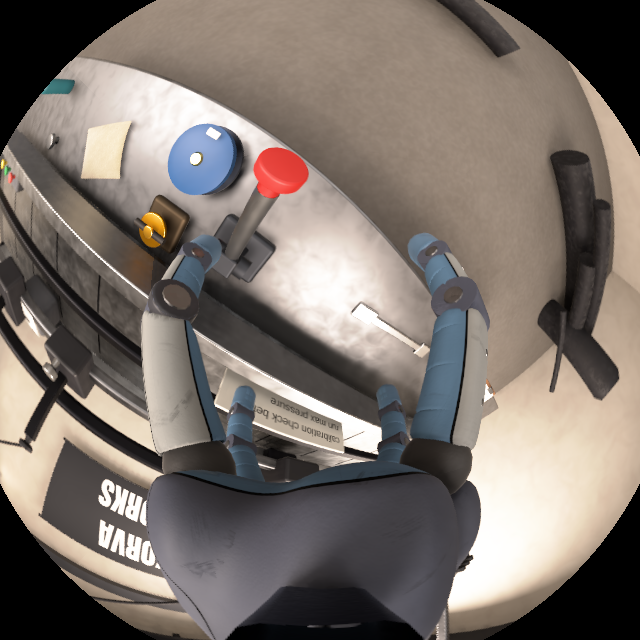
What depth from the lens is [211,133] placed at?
0.302 metres

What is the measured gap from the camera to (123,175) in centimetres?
35.7

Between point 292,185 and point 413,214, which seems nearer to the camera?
point 292,185

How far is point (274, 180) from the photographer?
0.642 feet

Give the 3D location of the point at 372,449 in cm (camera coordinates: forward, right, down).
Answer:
(120.7, 34.1, 84.1)

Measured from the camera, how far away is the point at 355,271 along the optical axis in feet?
1.939

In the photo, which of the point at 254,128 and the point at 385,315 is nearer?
the point at 254,128

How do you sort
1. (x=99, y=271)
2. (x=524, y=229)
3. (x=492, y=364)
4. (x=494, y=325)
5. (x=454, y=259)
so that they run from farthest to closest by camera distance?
1. (x=492, y=364)
2. (x=494, y=325)
3. (x=524, y=229)
4. (x=99, y=271)
5. (x=454, y=259)

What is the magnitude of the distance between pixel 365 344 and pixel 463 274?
0.706m

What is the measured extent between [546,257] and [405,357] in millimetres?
2262

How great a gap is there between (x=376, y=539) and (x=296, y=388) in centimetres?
58.1

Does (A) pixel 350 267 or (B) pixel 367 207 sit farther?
(B) pixel 367 207

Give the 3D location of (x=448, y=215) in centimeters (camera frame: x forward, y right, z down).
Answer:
(122.7, 91.2, -74.2)

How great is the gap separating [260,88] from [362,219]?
49.40 inches

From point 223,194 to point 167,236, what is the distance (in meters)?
0.200

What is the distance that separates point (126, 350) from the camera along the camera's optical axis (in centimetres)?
43.5

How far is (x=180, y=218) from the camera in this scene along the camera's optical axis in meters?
0.445

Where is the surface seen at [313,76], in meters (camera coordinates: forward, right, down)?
(0.695, -0.039, -1.451)

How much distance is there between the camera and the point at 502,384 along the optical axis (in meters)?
2.576

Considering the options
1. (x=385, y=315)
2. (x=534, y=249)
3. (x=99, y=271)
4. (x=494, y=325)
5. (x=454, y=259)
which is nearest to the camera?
(x=454, y=259)

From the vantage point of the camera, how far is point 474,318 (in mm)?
51

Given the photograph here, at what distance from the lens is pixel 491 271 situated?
4.802ft

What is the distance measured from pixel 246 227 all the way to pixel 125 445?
1095 millimetres
